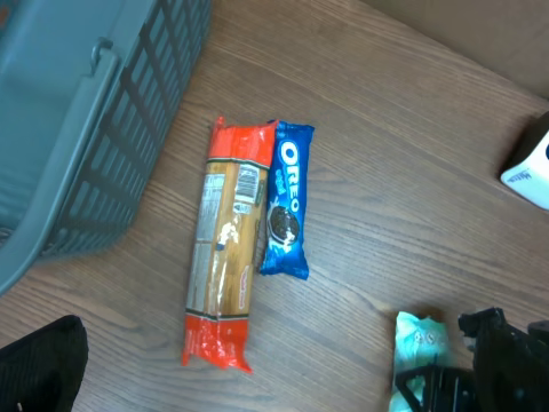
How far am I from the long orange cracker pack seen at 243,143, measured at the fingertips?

367 millimeters

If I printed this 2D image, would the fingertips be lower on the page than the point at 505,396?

no

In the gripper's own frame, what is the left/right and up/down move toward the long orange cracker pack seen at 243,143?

left 40 millimeters and down 55 millimeters

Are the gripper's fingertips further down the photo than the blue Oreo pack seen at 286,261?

yes

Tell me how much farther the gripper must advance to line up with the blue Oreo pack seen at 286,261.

297 millimeters

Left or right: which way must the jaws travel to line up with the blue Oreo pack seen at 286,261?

right

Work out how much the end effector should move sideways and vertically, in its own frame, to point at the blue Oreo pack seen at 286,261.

right 12 millimeters and down 180 millimeters

